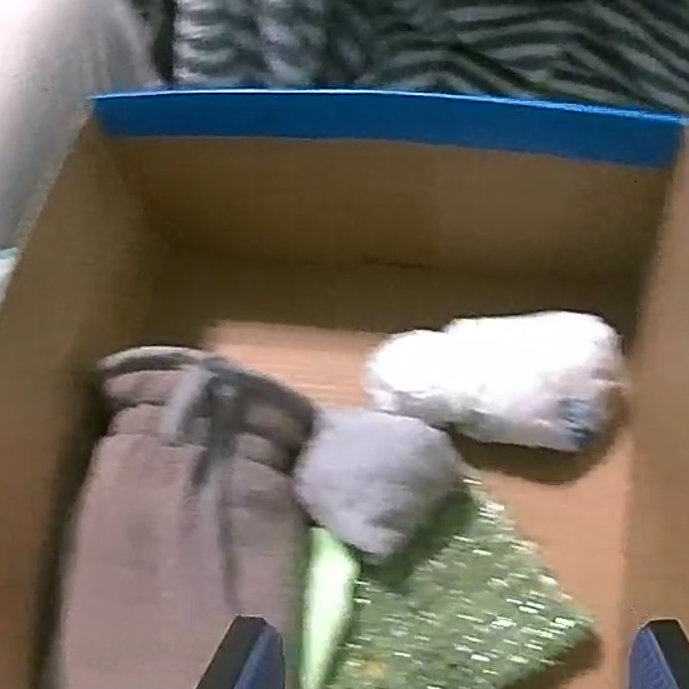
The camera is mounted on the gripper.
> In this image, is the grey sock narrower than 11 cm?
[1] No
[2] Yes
[2]
